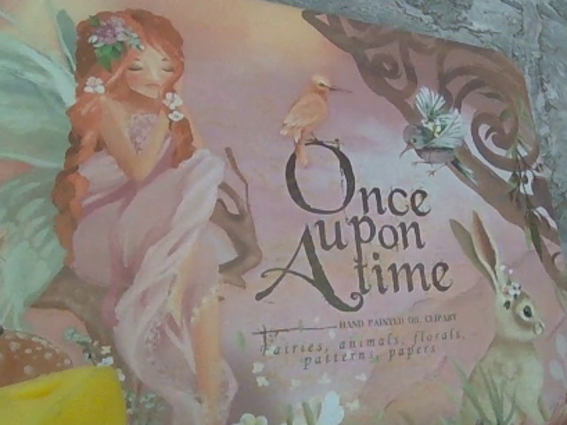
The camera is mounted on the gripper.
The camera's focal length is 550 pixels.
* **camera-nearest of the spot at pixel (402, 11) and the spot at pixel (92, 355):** The spot at pixel (92, 355)
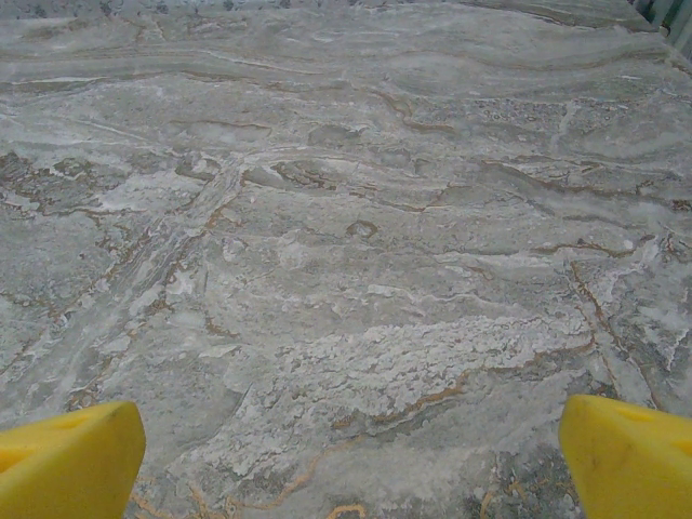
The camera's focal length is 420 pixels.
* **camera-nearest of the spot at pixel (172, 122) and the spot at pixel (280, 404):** The spot at pixel (280, 404)
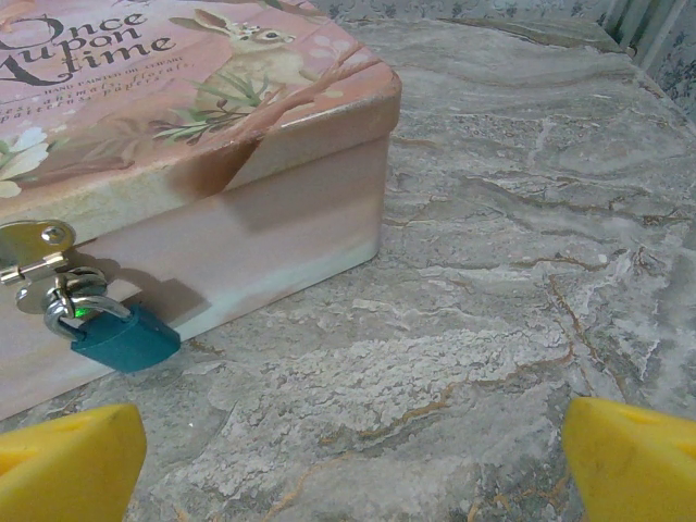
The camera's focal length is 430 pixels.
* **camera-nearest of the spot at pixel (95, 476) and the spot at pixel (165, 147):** The spot at pixel (95, 476)
